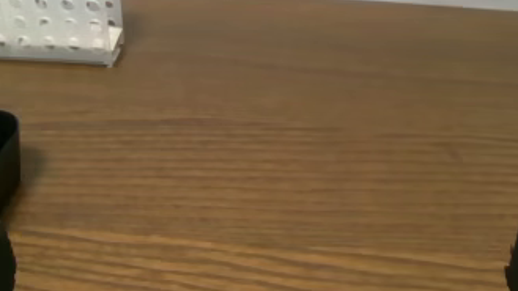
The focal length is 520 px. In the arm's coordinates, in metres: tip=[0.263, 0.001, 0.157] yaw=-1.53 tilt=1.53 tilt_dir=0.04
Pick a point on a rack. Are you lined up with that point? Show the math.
Rack: at (10, 5)
Going straight down, the gripper lands: below the picture
Gap right in the picture: about -0.220 m
Gap up in the picture: about 0.347 m
Picture right, in the arm's axes = (cos(yaw), sin(yaw)) = (cos(-1.53), sin(-1.53)) = (0.041, -0.999)
Picture up, in the arm's axes = (-sin(yaw), cos(yaw)) = (0.999, 0.041)
Move = gap right * picture right + gap up * picture up = -0.220 * (0.041, -0.999) + 0.347 * (0.999, 0.041) = (0.338, 0.234) m
New position = tip + move = (0.263, 0.001) + (0.338, 0.234) = (0.601, 0.235) m
Distance to move = sqrt(0.338^2 + 0.234^2) = 0.411 m
Lined up (within 0.02 m)? 0.411 >= 0.02, so no
